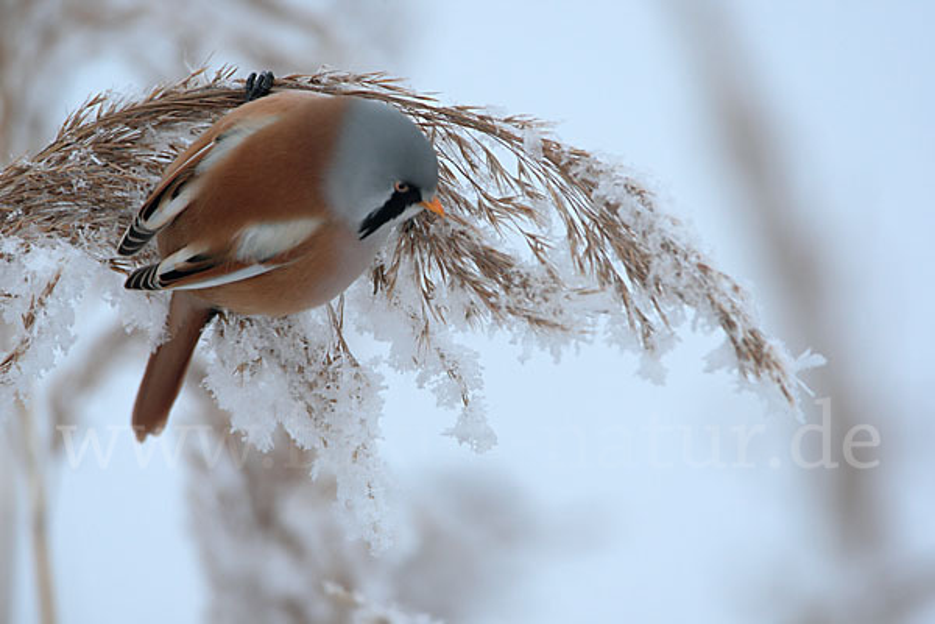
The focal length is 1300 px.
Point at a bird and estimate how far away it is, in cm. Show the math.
Position in the image: (273, 216)
Endpoints: (133, 409), (395, 109)
Span in pixels = √((395 − 133)² + (409 − 109)²) = 398 px
Actual span ≈ 9.8 cm
Depth = focal length × actual span / span in pixels = 1300 × 9.8 / 398 = 32.0 cm
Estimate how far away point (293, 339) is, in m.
0.350
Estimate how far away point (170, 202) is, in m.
0.320
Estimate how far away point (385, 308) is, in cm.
34.8
